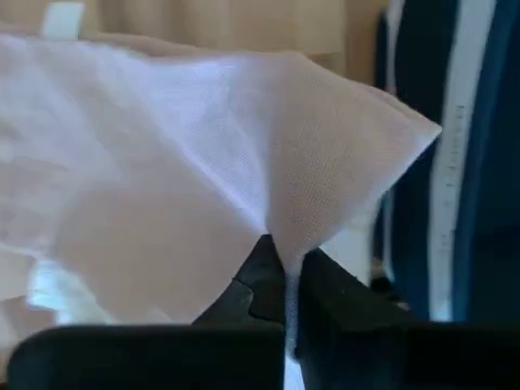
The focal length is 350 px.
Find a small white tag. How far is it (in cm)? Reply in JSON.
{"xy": [69, 23], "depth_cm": 21.7}
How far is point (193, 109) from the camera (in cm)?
19.4
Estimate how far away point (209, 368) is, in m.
0.035
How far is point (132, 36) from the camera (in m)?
0.216
